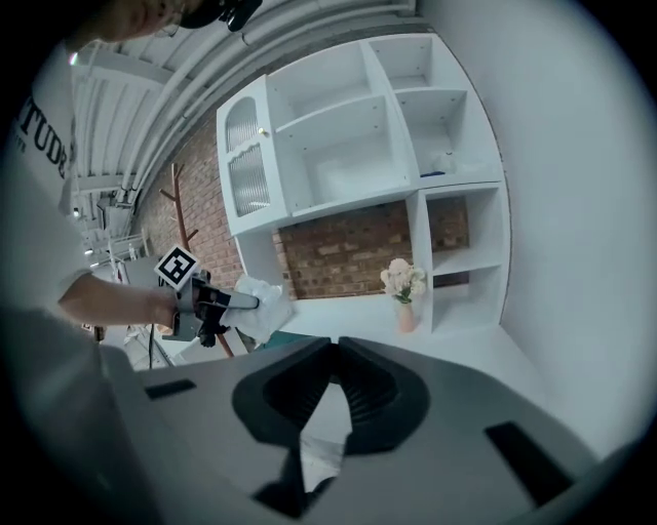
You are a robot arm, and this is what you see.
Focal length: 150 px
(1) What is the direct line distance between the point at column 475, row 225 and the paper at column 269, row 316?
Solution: Straight line: 76.1 centimetres.
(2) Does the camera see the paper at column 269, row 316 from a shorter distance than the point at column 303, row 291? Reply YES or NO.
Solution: YES.
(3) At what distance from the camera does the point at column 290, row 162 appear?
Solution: Close to 52.3 centimetres.
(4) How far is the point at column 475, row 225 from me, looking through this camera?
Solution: Estimated at 48.3 centimetres.
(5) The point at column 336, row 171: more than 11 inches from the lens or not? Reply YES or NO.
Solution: YES.
